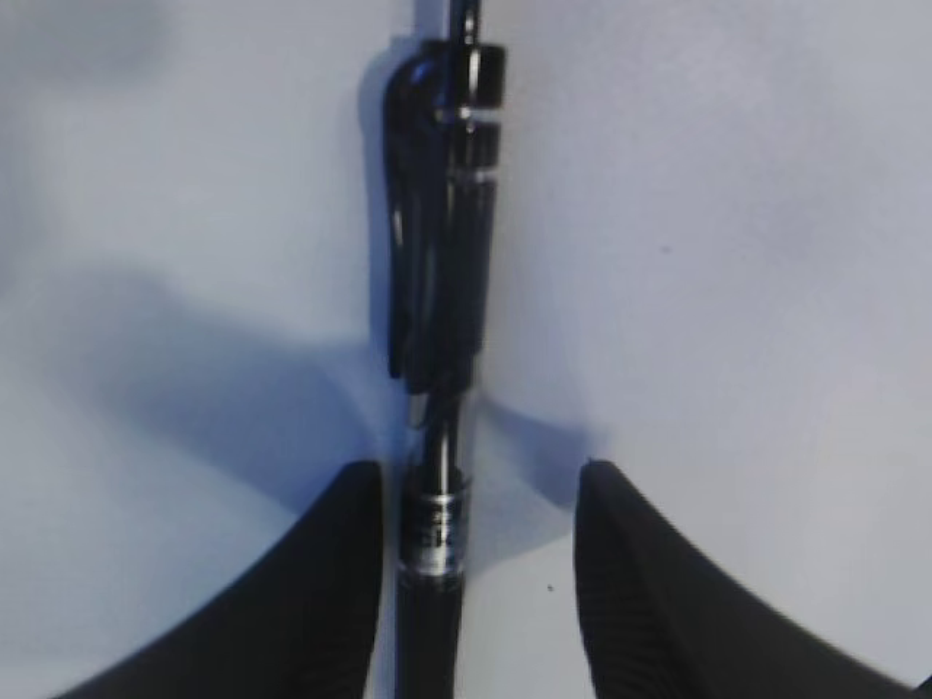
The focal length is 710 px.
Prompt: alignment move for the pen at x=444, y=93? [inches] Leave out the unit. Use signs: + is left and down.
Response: 0.2, -2.7

